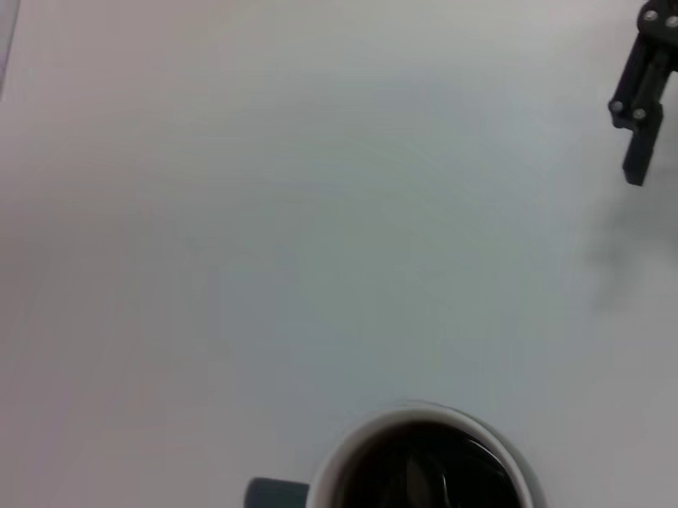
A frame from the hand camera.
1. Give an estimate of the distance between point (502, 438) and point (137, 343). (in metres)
Estimated: 0.206 m.
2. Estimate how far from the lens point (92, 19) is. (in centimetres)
Maybe 48.2 cm.
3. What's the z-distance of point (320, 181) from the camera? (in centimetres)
Roughly 38.2 cm.
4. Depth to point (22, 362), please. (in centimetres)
It's roughly 38.6 cm from the lens.
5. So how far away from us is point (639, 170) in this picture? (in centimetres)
Roughly 27.8 cm.
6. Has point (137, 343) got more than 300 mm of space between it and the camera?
yes
